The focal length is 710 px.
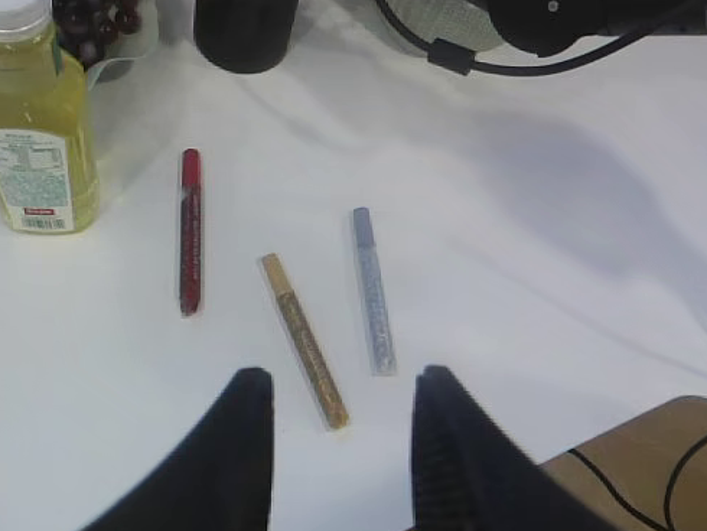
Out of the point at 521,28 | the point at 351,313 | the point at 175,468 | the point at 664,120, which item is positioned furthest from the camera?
the point at 664,120

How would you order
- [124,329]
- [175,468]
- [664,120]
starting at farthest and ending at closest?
[664,120]
[124,329]
[175,468]

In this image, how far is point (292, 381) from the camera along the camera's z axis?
48.2cm

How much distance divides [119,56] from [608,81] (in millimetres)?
447

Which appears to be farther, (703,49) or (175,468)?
(703,49)

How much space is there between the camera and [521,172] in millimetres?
607

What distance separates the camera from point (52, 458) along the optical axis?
1.398 feet

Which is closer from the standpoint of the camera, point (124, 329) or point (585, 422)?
point (124, 329)

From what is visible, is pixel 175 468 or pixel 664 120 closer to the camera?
pixel 175 468

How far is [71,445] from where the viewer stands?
1.415 feet

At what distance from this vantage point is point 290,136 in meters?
0.564

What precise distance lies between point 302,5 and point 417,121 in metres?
0.152

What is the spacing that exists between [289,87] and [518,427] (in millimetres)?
321

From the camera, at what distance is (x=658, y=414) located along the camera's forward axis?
21.81 inches

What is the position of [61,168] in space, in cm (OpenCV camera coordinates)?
(-17.0, -5.7, 40.7)

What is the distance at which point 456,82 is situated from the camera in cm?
63.1

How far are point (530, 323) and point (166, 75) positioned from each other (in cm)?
34.5

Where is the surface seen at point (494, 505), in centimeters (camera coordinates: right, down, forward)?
(1.5, 2.6, 7.9)

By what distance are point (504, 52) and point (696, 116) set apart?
19.5 cm

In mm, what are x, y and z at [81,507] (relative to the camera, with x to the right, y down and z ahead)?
(-159, 140, 420)

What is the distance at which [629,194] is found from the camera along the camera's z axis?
62.5 centimetres

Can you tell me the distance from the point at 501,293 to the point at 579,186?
0.136 m

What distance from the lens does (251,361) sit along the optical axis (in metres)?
0.480
